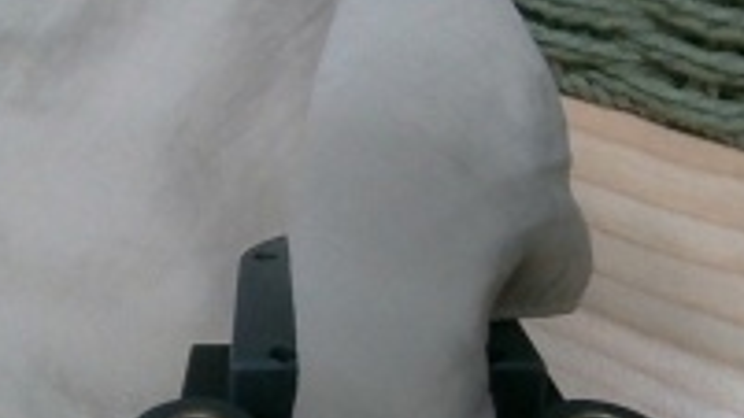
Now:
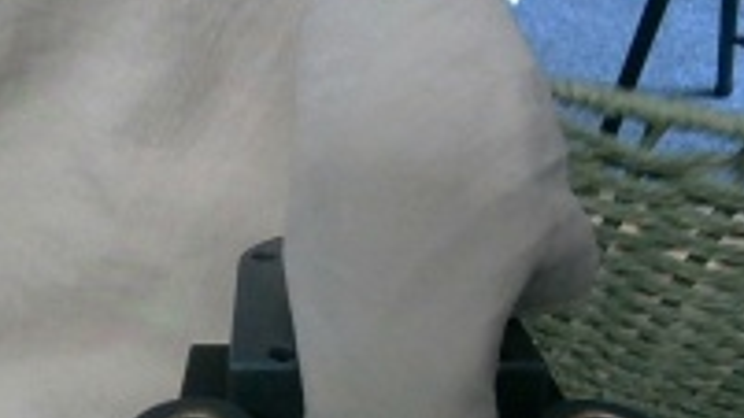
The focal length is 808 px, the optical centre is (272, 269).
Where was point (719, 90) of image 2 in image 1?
out of view
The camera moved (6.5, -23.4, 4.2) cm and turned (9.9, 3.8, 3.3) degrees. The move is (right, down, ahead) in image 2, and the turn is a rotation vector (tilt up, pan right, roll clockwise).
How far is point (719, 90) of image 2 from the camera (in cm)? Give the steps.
Same point in image 1: out of view, so can't triangulate
Estimated depth ≈ 120.9 cm
